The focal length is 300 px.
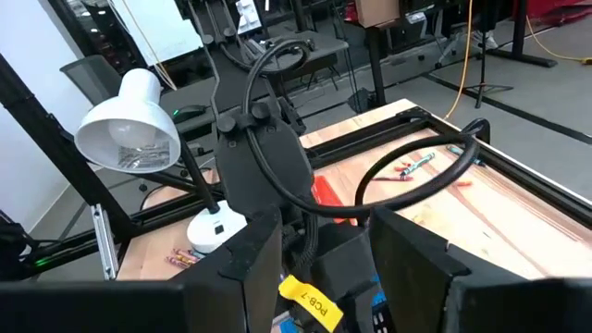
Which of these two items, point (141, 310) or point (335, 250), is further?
point (335, 250)

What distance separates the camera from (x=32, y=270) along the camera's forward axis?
2.150 ft

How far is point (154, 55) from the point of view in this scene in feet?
8.807

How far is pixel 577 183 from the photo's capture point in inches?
58.21

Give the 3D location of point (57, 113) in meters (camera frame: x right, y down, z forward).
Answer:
(-2.157, -0.467, 2.621)

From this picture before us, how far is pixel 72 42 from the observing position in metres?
2.920

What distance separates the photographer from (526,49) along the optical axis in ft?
9.429

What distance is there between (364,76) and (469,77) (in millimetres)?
1099

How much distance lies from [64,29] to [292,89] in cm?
234.6

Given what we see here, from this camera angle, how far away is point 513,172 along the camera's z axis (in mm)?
492

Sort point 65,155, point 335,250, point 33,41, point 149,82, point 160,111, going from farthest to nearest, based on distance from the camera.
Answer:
1. point 33,41
2. point 65,155
3. point 149,82
4. point 160,111
5. point 335,250

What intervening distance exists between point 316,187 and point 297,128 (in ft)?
1.007

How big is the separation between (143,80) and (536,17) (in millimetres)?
4112

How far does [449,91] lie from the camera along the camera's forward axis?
2.637m

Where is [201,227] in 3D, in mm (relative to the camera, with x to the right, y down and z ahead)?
(-194, 117, 576)

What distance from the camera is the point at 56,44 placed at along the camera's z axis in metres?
2.741

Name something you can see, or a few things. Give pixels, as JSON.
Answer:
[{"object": "yellow label", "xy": [310, 298]}]

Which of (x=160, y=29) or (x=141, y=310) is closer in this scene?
(x=141, y=310)
